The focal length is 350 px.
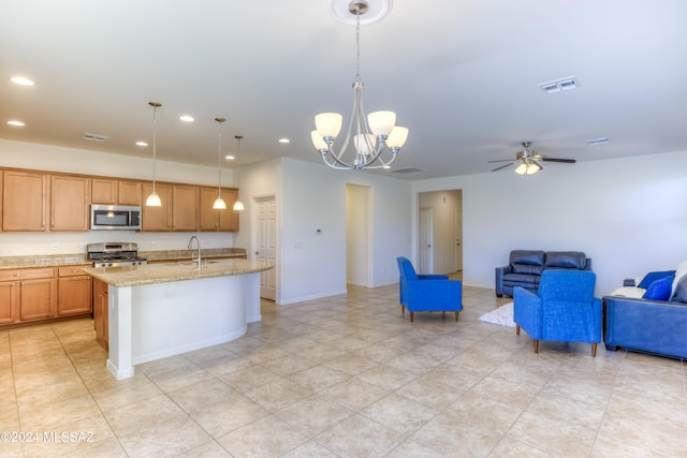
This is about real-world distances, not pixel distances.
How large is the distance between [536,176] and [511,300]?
8.88ft

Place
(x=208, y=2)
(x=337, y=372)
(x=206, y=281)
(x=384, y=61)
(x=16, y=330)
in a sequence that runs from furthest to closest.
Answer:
1. (x=16, y=330)
2. (x=206, y=281)
3. (x=337, y=372)
4. (x=384, y=61)
5. (x=208, y=2)

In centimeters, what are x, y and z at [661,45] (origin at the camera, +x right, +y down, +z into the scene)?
(234, -135, 259)

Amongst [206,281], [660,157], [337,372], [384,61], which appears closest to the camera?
[384,61]

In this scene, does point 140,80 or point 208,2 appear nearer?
point 208,2

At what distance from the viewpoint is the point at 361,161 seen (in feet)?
9.11

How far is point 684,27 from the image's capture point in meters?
2.37

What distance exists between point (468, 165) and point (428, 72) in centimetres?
465

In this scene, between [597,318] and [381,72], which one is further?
[597,318]

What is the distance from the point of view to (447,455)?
7.09ft

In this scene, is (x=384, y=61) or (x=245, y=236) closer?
(x=384, y=61)

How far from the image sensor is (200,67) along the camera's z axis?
2.93m

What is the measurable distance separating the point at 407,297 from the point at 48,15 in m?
4.78

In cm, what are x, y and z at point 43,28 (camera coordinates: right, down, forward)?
(-203, -136, 239)

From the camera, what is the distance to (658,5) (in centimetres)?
213

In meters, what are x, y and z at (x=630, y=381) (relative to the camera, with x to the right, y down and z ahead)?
(2.62, 1.39, 3.22)

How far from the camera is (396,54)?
107 inches

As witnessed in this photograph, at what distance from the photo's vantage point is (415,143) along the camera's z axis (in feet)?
17.8

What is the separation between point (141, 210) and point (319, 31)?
5.07 metres

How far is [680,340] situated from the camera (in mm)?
3588

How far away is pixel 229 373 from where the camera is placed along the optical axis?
132 inches

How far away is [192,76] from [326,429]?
306 centimetres

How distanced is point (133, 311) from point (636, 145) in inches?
289
